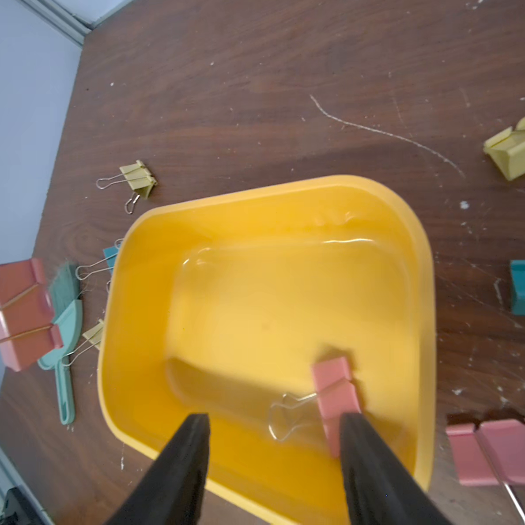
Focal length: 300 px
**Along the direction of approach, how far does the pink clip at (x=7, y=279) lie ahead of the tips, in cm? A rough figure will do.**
That'd be 7 cm.

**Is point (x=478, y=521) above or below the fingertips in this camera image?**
In the camera image, point (x=478, y=521) is below the fingertips.

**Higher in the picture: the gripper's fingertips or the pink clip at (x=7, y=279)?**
In the picture, the pink clip at (x=7, y=279) appears higher than the gripper's fingertips.

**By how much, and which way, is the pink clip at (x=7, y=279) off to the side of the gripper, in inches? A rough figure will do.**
About 5 in left.

